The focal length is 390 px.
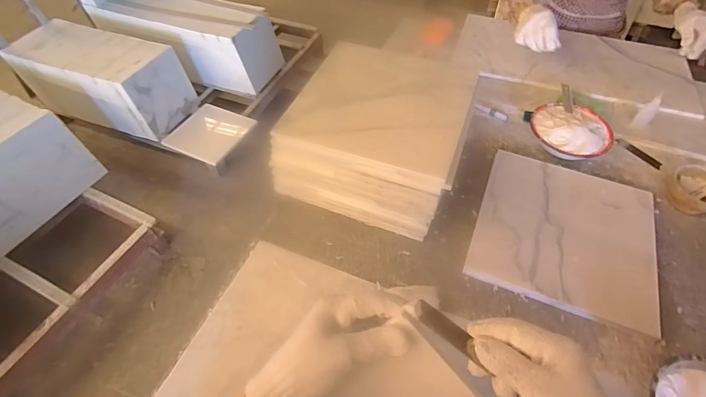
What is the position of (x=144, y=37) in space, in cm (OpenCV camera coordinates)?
(-93.8, -73.0, 177.8)

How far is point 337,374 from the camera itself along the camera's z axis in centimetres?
32.1

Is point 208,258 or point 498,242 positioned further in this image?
point 208,258

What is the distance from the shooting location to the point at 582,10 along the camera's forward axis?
1.078 meters

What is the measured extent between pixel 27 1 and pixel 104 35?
0.374m

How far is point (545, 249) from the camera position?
655 millimetres

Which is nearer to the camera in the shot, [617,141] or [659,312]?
[659,312]

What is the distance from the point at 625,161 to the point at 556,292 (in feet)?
1.287

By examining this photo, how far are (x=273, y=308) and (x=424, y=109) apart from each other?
42.6cm

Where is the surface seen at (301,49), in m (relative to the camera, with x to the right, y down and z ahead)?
(-0.287, -0.839, 2.172)

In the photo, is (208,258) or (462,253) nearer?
(462,253)

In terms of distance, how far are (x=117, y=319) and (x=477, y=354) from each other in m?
1.451

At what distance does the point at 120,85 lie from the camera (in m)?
1.519

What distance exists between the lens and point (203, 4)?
1.917 metres

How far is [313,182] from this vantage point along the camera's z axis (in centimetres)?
68.1

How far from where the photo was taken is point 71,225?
1.503m

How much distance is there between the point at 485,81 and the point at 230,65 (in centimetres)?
128.6

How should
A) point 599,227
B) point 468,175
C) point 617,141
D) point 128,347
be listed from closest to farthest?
point 599,227 < point 468,175 < point 617,141 < point 128,347

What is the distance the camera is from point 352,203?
681 mm

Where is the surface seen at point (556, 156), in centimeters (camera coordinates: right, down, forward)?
(42.9, -8.7, 78.8)

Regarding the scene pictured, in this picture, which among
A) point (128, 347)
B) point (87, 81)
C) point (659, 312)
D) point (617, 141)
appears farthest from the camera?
point (87, 81)

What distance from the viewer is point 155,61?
5.254 ft

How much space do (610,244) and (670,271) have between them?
0.103m
